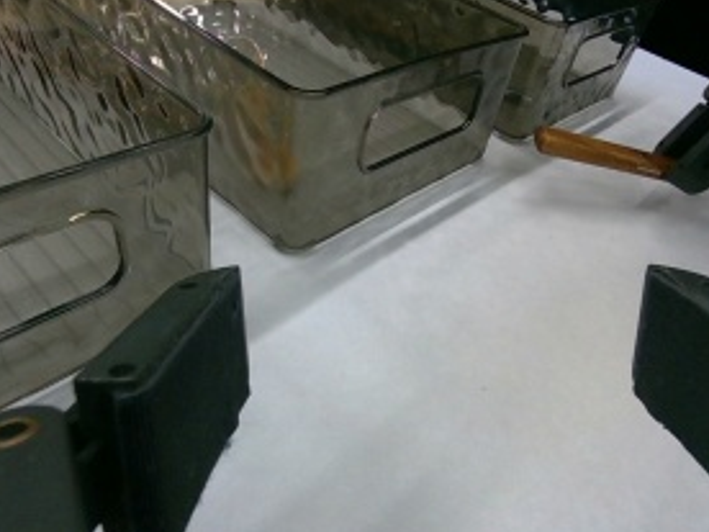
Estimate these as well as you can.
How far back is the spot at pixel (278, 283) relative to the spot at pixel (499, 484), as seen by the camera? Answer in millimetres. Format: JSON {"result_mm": 53}
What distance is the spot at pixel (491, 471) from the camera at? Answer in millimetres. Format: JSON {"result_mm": 182}
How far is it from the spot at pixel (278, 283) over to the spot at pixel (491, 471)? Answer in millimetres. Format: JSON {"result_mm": 109}
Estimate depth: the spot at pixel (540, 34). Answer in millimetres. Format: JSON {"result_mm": 300}
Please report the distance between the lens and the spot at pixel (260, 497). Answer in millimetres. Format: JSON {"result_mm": 168}
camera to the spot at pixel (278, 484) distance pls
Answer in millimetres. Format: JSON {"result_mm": 171}
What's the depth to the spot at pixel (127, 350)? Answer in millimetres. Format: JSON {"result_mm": 73}
